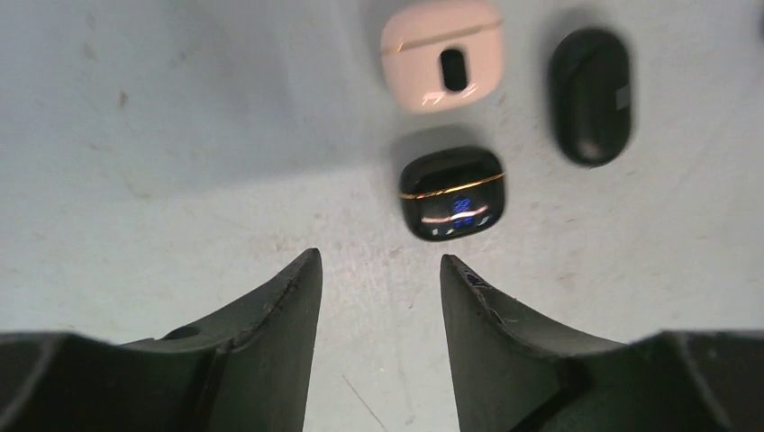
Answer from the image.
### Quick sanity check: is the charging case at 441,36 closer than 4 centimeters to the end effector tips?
No.

